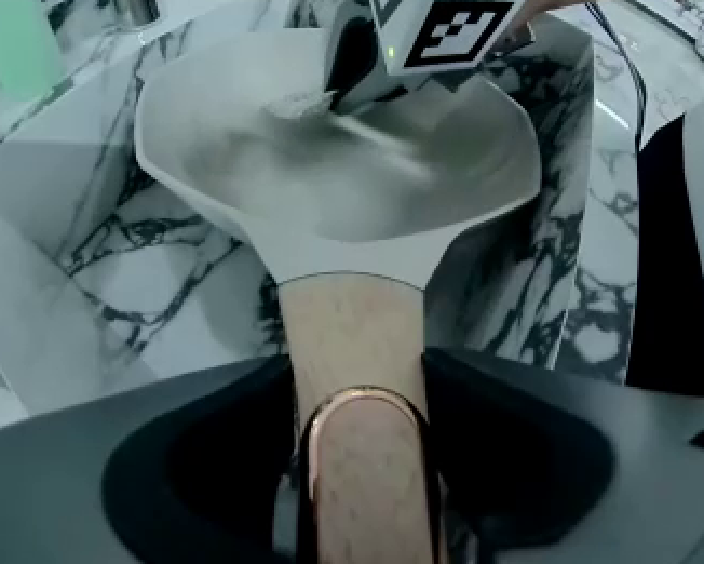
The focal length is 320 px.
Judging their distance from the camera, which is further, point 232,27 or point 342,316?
point 232,27

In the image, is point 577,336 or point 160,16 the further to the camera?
point 160,16

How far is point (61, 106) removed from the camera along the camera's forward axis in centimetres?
17.0

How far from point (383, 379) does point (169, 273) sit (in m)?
0.24

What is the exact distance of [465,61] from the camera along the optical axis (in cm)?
16.3

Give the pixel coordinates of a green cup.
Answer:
[9,33]

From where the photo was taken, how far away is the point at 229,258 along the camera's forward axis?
27.7 centimetres

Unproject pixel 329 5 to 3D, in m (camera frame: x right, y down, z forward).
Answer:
(-0.027, -0.323, 0.297)

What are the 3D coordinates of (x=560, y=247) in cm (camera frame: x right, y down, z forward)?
(9.0, -1.1, 12.8)

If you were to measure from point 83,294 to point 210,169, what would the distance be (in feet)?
0.54

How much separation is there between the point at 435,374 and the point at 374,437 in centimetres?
2.4

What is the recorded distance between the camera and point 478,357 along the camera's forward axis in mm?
86

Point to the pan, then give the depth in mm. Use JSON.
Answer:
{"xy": [346, 160], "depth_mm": 315}

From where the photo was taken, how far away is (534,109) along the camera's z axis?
0.936 feet

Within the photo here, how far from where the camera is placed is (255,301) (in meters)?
0.27

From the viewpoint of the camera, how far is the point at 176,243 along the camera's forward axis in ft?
0.91

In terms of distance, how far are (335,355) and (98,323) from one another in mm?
248

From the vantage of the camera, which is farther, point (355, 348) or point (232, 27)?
point (232, 27)

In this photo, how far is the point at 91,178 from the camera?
0.760ft
